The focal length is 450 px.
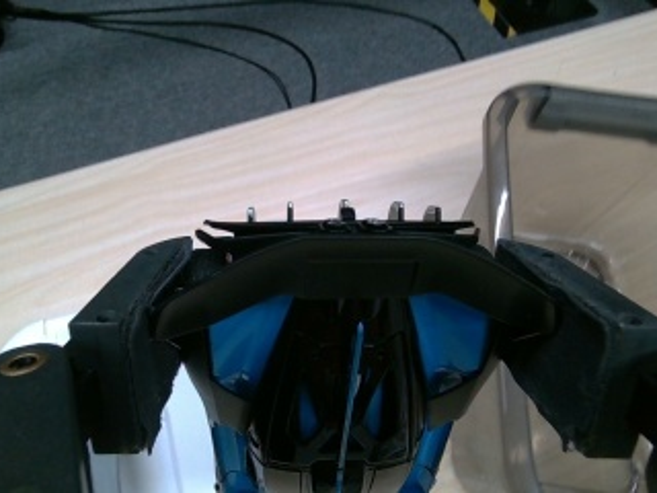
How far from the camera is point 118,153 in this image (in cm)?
113.1

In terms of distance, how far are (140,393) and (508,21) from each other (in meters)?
1.652

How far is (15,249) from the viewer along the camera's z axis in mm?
327

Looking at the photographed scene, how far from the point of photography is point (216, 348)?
80 mm

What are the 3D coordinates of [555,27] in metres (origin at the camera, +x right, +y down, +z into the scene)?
(0.708, -0.685, 1.425)

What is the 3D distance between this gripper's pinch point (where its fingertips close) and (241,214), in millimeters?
255

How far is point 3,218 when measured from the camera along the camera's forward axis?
13.32 inches

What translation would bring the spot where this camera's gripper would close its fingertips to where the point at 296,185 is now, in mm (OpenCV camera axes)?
(-31, -57, 259)

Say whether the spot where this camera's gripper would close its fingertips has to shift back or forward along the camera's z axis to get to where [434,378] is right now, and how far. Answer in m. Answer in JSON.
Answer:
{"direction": "back", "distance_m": 0.028}

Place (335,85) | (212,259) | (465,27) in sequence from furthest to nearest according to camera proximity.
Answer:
(465,27), (335,85), (212,259)

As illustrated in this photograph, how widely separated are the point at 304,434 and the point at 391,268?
39mm

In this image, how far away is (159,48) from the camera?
52.12 inches

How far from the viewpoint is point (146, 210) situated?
35.0cm

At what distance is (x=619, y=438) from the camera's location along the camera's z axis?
0.238ft

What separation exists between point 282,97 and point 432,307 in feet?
4.127

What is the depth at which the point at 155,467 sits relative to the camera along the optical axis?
0.868 ft

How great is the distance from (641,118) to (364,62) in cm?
117.0

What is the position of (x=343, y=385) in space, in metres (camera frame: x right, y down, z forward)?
(0.003, 0.026, 0.085)

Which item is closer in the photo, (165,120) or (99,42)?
(165,120)

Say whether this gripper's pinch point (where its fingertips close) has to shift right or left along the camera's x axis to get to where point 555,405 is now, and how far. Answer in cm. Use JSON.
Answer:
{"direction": "right", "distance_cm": 3.6}

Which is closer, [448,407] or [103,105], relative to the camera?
[448,407]

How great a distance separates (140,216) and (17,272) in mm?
98

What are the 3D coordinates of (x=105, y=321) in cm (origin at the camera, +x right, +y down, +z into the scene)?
(-3.4, 1.1, 6.5)

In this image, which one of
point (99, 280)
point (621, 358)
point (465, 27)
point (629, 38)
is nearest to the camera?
point (621, 358)

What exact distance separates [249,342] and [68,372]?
0.098 ft

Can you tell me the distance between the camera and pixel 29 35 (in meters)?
1.320

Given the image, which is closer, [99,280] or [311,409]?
[311,409]
